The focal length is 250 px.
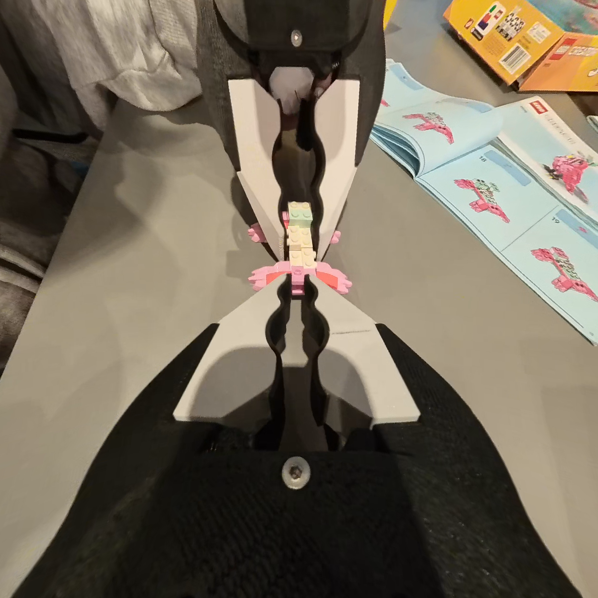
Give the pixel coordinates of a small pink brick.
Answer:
(297, 280)

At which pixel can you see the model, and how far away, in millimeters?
(299,239), 169 millimeters

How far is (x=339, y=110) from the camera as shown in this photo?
13.5cm

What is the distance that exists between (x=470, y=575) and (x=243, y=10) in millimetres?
191

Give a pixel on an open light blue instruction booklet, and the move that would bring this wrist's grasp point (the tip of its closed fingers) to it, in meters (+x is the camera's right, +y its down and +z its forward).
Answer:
[485,194], offset (0.182, -0.089, 0.091)

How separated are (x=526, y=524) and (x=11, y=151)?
1.060 feet

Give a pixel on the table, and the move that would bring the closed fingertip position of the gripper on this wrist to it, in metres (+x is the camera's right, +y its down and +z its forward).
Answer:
(129, 291), offset (-0.106, 0.009, 0.005)

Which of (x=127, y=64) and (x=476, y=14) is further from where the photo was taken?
(x=476, y=14)

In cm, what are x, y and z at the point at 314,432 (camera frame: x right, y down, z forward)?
(0.8, 7.5, 14.0)

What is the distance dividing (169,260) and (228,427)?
0.142m

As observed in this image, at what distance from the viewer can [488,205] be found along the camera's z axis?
23.9 centimetres

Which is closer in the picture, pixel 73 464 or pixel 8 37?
pixel 73 464

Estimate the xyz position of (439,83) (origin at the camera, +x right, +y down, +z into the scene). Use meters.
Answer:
(0.185, -0.284, 0.330)

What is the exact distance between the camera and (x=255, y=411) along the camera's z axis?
0.224ft

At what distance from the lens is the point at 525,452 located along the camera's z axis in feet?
0.499

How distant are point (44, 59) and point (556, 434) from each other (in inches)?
18.16

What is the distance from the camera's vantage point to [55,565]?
42 mm

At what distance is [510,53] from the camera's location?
0.333 m

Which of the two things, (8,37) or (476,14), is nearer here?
(8,37)

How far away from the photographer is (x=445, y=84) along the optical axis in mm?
331

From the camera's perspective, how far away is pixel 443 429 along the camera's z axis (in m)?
0.062
